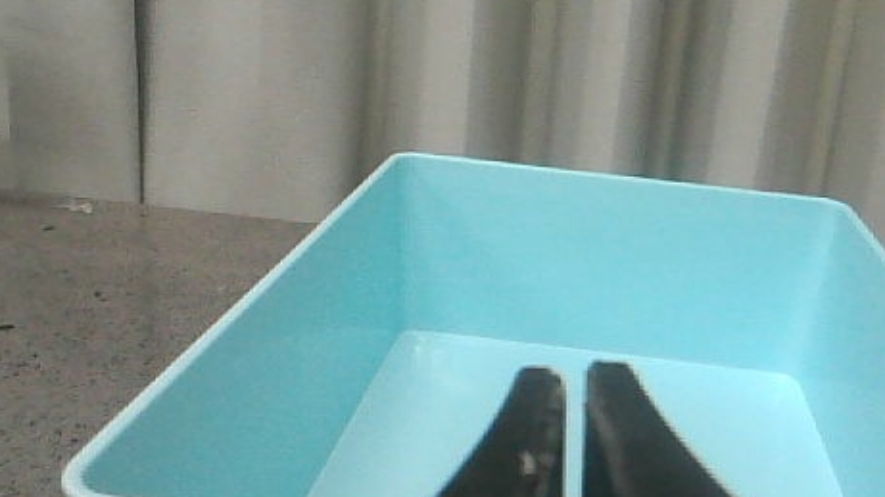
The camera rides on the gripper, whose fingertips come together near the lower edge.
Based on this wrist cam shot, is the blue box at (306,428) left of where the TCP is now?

yes

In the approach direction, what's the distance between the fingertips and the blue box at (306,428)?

approximately 21.8cm

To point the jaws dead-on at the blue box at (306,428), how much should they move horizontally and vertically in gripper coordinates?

left by 10.0cm, down by 13.6cm

